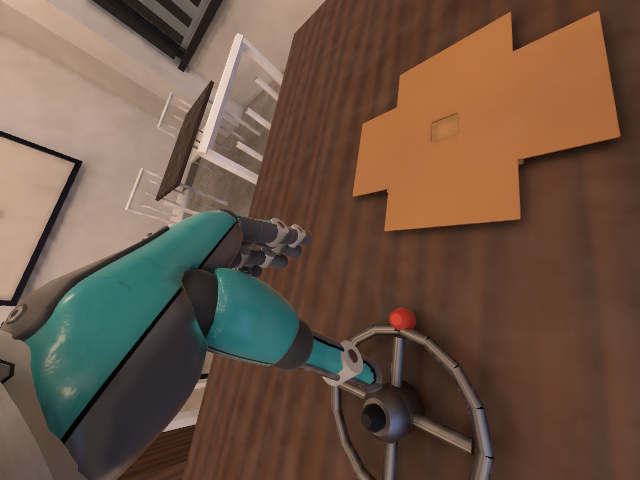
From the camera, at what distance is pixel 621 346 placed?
0.17 meters

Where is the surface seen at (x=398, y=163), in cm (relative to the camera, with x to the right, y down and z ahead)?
(11.2, -10.9, 33.3)

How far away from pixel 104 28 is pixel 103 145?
68.30 inches

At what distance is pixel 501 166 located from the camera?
0.24 meters

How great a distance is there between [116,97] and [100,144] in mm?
836

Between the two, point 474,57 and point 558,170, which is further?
point 474,57

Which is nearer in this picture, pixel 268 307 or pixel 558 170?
pixel 268 307

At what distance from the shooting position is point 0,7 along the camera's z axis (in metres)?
2.63

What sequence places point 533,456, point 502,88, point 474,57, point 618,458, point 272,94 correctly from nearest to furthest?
point 618,458 → point 533,456 → point 502,88 → point 474,57 → point 272,94

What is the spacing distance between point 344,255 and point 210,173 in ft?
13.14

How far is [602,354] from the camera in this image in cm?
17.1

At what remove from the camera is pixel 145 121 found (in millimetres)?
3953

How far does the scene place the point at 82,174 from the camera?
3.38 metres

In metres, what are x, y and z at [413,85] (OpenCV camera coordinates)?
(0.143, -0.236, 0.355)

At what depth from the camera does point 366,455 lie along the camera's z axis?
0.26 meters

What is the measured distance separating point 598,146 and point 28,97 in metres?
5.29

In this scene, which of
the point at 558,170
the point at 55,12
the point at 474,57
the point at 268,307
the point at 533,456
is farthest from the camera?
the point at 55,12

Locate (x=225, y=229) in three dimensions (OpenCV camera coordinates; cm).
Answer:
(-3.0, -0.3, 7.4)

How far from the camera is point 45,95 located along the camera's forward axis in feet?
10.39

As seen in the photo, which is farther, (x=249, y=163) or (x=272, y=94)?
(x=249, y=163)

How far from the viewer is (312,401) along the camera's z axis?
1.088 ft

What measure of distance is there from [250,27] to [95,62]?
244.2 centimetres

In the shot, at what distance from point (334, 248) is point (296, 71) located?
61.8 cm
